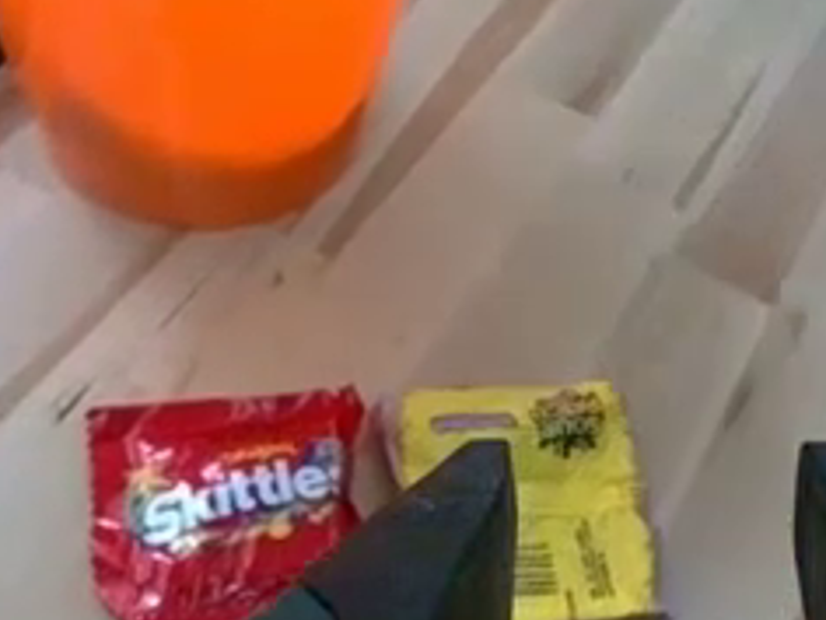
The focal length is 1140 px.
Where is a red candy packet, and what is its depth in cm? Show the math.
Position in the image: (218, 471)
Opposite edges: (93, 530), (351, 510)
Apparent size = √((351 - 93)² + (530 - 510)²) = 259 px
Actual size ≈ 6.8 cm
Distance = focal length × actual size / apparent size = 1140 × 6.8 / 259 = 29.9 cm
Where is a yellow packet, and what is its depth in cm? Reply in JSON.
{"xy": [561, 422], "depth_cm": 33.8}
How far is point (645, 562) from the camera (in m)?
0.321
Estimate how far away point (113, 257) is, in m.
0.355
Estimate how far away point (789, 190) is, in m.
0.430
